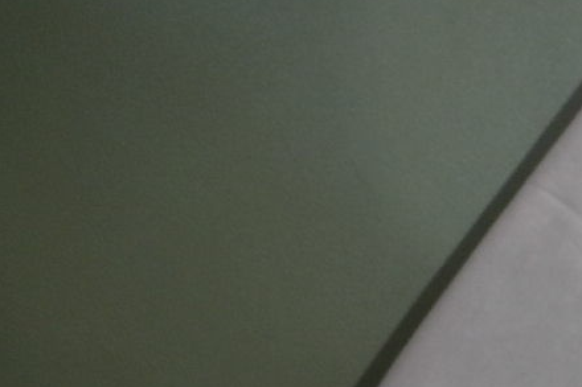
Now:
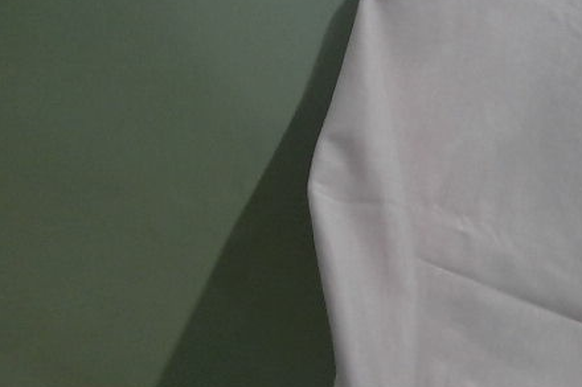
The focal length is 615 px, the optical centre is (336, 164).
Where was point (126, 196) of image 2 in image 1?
out of view
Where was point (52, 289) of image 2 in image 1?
out of view
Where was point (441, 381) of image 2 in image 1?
out of view
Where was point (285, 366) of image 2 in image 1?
out of view
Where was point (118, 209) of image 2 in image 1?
out of view
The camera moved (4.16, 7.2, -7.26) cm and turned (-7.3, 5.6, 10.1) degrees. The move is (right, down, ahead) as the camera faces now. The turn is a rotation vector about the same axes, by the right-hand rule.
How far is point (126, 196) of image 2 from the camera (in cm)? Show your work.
Same point in image 1: out of view, so can't triangulate
Depth ≈ 23.3 cm
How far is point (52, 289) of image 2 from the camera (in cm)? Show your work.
Same point in image 1: out of view, so can't triangulate
Depth ≈ 22.8 cm
